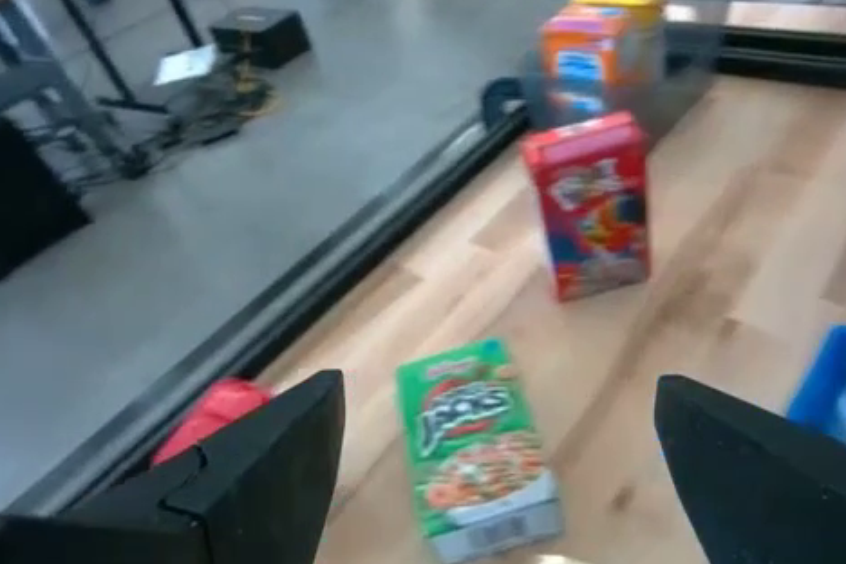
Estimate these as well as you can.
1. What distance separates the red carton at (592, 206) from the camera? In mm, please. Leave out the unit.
395
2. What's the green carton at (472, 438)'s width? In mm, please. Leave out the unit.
76
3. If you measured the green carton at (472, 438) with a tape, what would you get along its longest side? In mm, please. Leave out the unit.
128
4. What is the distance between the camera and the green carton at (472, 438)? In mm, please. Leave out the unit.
339
